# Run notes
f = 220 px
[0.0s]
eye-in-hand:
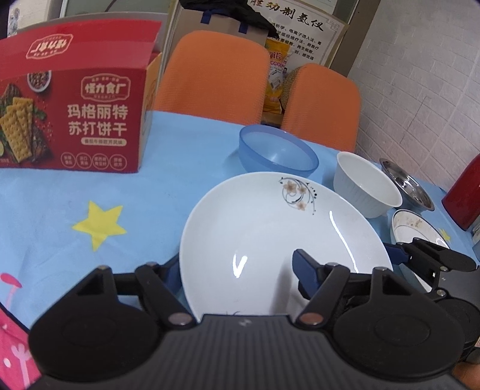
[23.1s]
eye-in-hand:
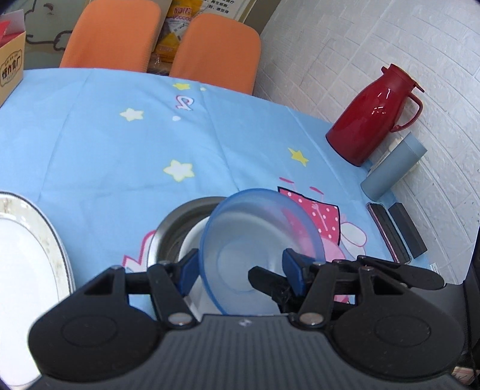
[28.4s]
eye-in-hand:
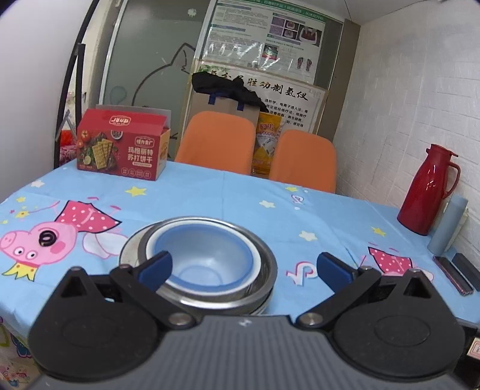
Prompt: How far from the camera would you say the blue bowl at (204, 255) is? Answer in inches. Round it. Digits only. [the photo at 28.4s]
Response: 10

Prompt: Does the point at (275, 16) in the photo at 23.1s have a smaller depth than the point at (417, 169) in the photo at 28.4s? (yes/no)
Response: no

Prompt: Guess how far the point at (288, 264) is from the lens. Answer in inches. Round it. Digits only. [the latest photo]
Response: 13

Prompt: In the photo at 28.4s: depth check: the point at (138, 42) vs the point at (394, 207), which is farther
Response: point at (138, 42)

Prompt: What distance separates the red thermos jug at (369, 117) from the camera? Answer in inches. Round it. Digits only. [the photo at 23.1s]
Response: 18

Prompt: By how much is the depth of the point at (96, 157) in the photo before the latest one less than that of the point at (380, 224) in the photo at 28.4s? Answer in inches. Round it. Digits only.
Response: 13

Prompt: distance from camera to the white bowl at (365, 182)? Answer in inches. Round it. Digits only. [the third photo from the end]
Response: 12

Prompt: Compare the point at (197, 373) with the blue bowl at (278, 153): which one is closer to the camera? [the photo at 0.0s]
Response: point at (197, 373)

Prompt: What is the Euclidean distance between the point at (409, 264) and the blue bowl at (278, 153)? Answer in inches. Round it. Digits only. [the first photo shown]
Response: 8

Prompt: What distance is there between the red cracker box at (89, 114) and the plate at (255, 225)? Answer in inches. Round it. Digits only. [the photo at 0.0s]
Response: 7

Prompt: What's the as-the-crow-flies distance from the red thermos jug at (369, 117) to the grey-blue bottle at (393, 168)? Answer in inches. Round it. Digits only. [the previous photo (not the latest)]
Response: 6

